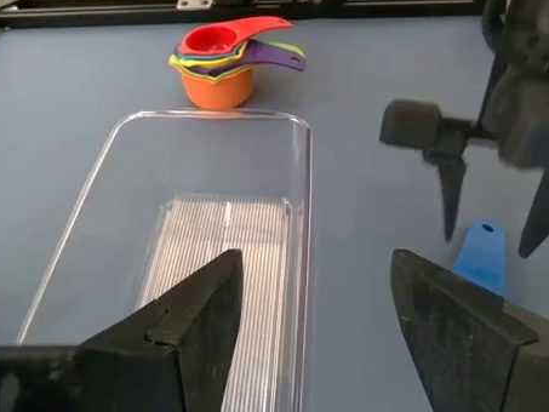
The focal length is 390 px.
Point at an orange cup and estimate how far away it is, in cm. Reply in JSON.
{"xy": [223, 92], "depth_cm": 42.3}
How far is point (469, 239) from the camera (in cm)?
33.0
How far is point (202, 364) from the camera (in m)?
0.071
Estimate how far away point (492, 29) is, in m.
0.251
